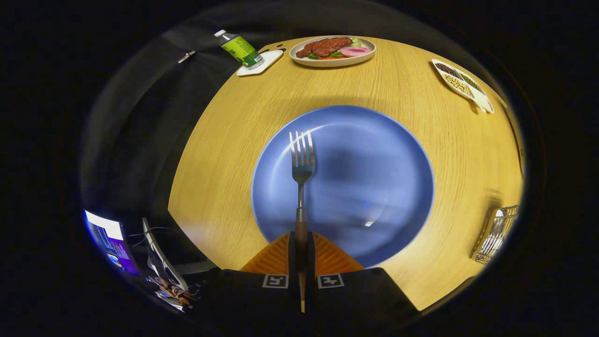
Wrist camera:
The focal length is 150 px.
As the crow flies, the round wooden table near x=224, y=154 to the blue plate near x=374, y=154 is 245 millimeters.
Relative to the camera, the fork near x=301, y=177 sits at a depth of 165 millimeters.
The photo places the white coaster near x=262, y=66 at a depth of 305 millimeters.
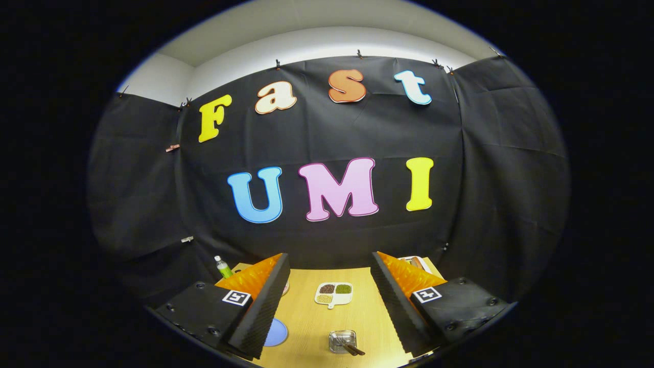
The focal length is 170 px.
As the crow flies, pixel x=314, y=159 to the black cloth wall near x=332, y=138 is 150 millimeters.
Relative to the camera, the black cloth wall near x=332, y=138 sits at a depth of 783 millimeters.
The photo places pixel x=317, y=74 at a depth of 737 millimeters.
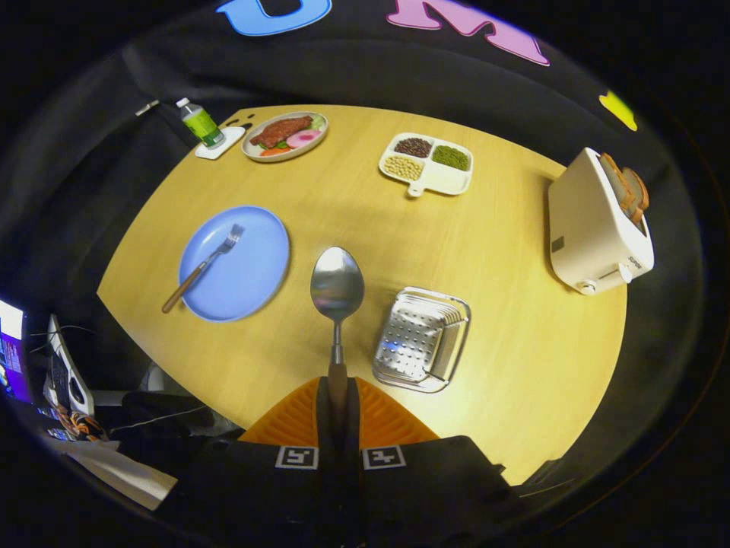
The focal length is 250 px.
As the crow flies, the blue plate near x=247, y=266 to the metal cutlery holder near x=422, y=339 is 270 millimeters.
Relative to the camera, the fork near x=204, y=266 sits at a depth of 336 millimeters.
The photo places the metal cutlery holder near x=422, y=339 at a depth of 272 millimeters.
